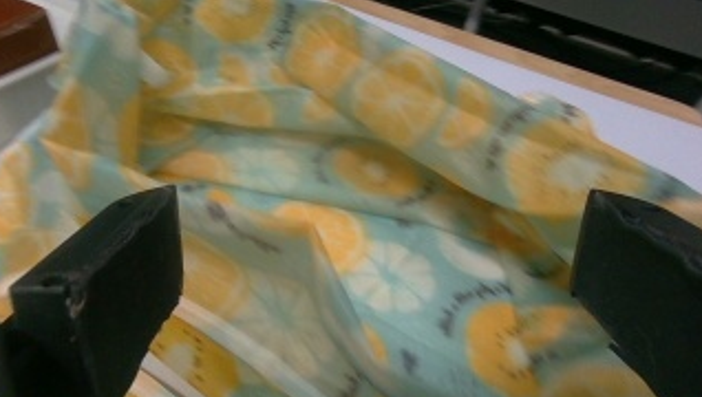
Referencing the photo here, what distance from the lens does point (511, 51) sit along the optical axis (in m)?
0.472

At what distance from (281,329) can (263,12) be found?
182mm

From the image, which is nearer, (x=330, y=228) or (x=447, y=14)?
(x=330, y=228)

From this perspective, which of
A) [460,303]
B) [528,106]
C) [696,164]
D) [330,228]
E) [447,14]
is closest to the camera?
[528,106]

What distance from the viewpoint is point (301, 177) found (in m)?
0.258

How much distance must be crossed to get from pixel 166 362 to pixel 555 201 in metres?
0.154

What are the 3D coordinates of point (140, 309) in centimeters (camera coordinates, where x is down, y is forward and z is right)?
(1.8, 7.6, -3.4)

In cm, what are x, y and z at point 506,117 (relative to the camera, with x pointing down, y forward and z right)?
(-3.4, 20.4, 6.5)

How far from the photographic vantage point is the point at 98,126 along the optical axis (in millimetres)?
178

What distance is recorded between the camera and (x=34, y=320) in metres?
0.059

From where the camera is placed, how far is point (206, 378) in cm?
16.0

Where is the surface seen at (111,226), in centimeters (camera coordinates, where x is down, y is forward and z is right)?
(0.4, 7.6, -3.9)

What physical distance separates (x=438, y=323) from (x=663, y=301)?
144 mm

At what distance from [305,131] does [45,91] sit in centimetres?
14.3

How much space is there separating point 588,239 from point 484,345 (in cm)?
12.7

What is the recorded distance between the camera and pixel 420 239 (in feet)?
0.803

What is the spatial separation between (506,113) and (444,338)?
9.9cm

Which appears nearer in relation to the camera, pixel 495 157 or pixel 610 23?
pixel 495 157

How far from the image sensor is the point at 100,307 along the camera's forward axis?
6.5cm

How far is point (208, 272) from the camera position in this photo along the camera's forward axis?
174 mm

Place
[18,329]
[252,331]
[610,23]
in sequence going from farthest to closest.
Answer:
[610,23]
[252,331]
[18,329]

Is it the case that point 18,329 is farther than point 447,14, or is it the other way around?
point 447,14

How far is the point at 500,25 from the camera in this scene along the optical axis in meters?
1.930
